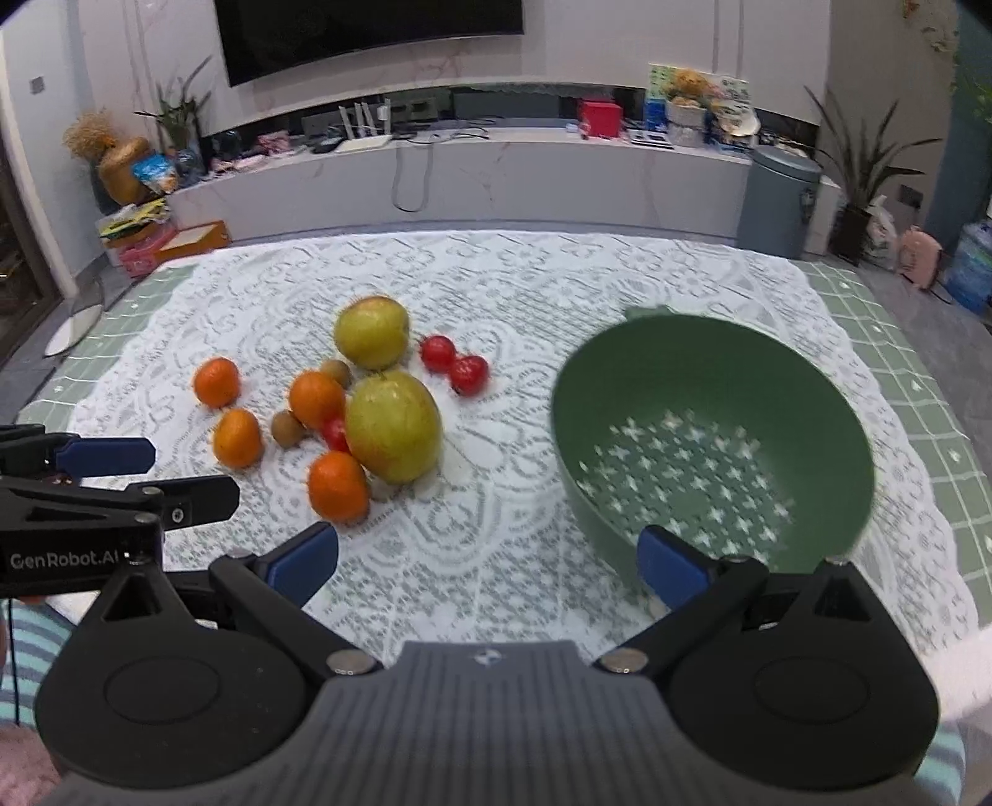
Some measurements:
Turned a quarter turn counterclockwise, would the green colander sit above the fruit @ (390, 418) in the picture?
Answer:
yes
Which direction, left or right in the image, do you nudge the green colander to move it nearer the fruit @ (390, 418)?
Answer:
left
